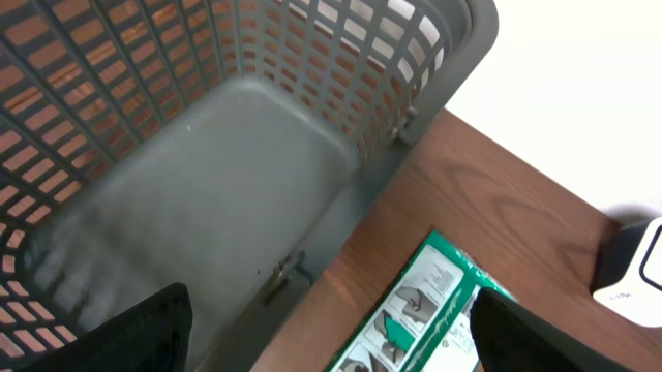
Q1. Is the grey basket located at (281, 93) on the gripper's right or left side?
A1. Left.

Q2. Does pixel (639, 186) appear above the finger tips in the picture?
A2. Yes.

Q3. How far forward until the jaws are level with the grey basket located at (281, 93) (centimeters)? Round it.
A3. 44 centimeters.

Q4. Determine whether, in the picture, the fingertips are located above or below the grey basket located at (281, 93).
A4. Below.

